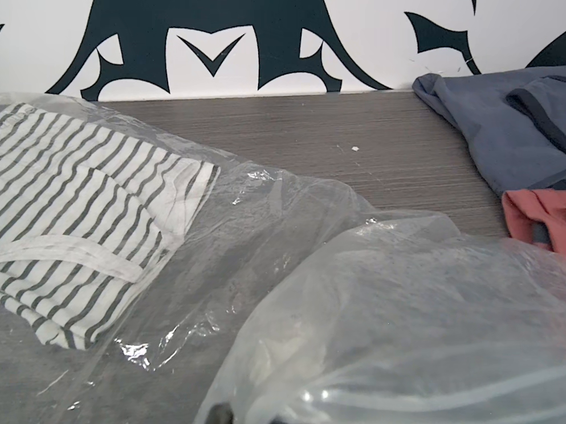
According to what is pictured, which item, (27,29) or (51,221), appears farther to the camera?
(27,29)

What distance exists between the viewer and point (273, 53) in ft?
1.657

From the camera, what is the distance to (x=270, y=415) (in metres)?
0.246

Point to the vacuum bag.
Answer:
(450, 324)

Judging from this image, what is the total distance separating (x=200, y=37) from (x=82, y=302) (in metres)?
0.334

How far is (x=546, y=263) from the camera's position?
0.356 metres

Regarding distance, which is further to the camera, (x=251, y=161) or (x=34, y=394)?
(x=251, y=161)

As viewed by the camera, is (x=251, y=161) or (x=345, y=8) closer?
(x=251, y=161)

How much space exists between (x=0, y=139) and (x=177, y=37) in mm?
234

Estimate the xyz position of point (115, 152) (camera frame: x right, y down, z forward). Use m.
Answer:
(-0.182, -0.061, 0.393)

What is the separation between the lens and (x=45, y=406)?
0.236 metres

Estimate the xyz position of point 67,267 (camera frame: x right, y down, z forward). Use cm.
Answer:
(-18.1, 4.4, 29.9)

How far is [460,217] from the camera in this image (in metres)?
0.403

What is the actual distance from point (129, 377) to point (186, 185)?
181mm

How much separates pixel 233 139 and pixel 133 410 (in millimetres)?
292

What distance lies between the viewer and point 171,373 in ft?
0.858

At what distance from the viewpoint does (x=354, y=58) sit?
1.761 ft

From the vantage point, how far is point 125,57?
1.523 feet
